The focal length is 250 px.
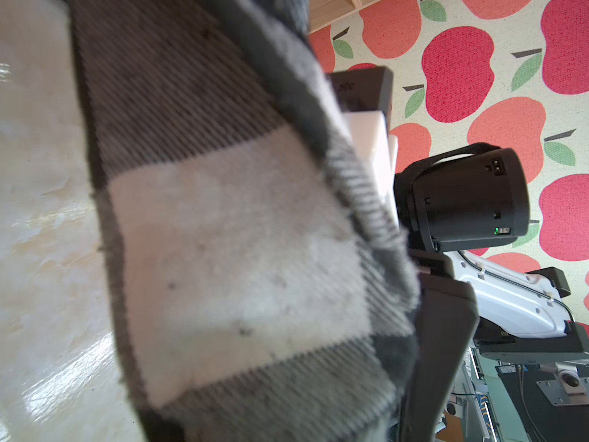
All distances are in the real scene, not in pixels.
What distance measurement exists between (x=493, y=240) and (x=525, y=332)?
249mm

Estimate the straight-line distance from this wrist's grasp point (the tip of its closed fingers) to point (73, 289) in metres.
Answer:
0.224

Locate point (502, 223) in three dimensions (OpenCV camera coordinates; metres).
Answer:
(0.120, 0.001, 0.155)

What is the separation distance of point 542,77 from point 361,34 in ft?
1.289

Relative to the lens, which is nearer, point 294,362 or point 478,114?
point 294,362

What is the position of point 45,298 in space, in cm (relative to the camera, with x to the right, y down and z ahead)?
(-21.0, 6.1, 19.1)

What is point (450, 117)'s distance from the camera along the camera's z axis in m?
0.635

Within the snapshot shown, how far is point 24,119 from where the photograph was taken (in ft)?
0.605

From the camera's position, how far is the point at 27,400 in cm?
17.8

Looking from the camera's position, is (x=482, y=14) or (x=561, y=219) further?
(x=561, y=219)

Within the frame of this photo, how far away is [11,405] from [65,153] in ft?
0.635

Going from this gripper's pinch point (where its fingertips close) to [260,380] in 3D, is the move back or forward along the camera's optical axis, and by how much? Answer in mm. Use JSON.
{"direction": "back", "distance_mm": 48}

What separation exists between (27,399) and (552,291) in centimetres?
51.1

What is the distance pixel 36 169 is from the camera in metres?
0.189

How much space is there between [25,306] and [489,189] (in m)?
0.342

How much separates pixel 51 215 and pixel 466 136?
787mm

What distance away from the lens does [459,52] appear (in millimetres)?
592

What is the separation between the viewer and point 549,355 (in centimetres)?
32.3

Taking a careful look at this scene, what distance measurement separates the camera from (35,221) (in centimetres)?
18.7

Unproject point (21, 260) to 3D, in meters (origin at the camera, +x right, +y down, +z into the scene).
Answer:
(-0.218, 0.030, 0.179)

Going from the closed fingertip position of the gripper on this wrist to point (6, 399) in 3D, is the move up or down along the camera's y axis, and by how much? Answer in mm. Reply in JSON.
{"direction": "down", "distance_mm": 76}

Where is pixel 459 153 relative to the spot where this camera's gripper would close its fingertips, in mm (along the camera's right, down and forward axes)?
(122, -93, 86)

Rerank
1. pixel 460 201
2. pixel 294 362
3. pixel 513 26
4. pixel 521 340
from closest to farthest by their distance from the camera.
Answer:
1. pixel 294 362
2. pixel 460 201
3. pixel 521 340
4. pixel 513 26

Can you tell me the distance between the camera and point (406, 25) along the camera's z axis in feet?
1.988

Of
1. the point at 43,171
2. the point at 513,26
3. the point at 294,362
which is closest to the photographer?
the point at 294,362

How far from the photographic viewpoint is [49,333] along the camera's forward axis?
0.192 metres

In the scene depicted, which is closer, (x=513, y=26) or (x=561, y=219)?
(x=513, y=26)
